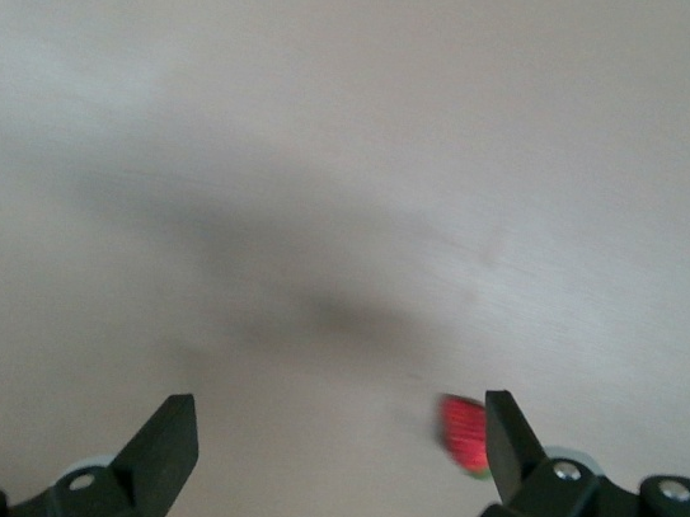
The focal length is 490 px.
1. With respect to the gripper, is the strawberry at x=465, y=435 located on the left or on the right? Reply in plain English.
With the gripper as reference, the strawberry at x=465, y=435 sits to the right.
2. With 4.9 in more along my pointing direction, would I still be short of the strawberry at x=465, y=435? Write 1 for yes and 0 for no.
0
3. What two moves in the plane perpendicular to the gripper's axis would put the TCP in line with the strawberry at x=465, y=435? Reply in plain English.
To center the strawberry at x=465, y=435 on the tool axis, the gripper moves 2.1 in right and 1.9 in down.
